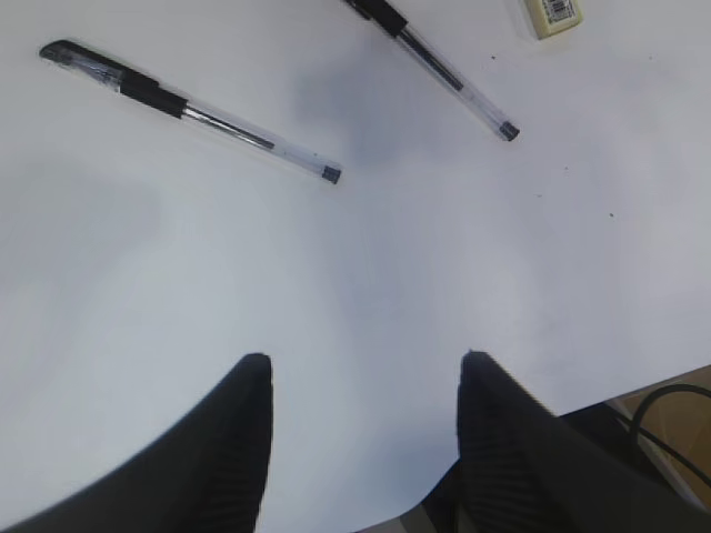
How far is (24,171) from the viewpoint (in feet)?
0.86

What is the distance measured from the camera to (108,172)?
0.27m

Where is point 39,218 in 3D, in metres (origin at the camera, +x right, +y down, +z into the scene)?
(-0.152, -0.015, 0.265)

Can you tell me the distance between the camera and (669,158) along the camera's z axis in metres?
0.32

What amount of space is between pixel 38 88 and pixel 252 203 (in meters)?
0.11

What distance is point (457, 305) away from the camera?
303 mm

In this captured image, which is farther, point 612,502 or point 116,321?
point 116,321

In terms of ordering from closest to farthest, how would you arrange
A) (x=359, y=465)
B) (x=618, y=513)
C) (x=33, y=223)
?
1. (x=618, y=513)
2. (x=33, y=223)
3. (x=359, y=465)

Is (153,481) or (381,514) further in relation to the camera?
(381,514)

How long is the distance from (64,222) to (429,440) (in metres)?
0.22

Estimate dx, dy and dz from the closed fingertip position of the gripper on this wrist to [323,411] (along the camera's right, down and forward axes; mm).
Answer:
(-20, 56, 173)

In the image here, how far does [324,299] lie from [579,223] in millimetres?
151

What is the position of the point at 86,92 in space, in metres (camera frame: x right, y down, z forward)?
(-0.130, -0.075, 0.265)

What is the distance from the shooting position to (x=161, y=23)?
0.27m

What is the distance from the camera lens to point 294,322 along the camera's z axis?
28.8 centimetres

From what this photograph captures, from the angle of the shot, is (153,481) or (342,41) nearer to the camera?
(153,481)

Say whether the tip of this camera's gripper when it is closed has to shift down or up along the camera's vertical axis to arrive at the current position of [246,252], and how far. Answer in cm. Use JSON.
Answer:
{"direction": "up", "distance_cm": 3.0}

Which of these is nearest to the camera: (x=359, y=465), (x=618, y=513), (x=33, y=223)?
(x=618, y=513)

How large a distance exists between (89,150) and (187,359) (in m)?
0.11

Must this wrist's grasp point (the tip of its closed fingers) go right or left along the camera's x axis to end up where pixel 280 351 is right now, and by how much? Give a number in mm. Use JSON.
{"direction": "left", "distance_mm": 42}

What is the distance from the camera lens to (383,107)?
0.29 m

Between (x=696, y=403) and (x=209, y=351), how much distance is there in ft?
1.18

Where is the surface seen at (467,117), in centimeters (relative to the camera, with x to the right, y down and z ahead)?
(6.0, -7.1, 29.7)

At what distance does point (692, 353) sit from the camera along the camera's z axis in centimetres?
33.0

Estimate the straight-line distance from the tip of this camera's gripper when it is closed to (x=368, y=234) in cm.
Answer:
17.6

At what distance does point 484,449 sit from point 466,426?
0.01 metres

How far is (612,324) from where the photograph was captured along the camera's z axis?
32.0cm
